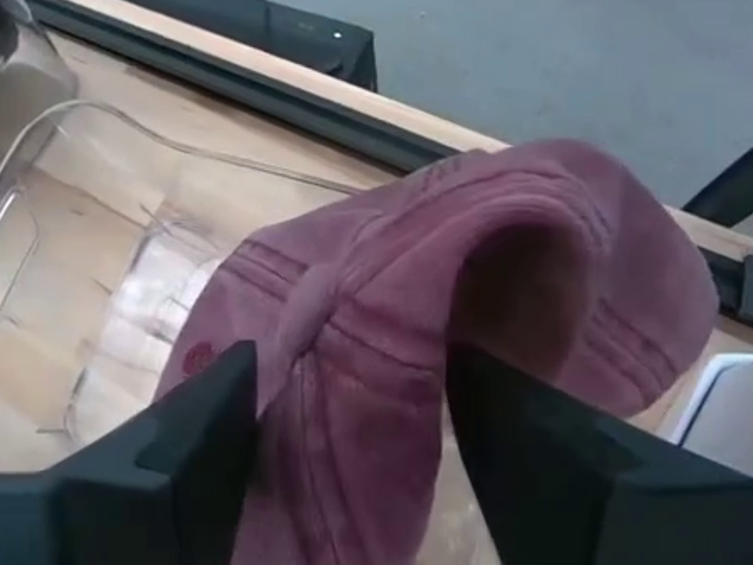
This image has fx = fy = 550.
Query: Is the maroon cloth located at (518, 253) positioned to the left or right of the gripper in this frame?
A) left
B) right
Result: B) right
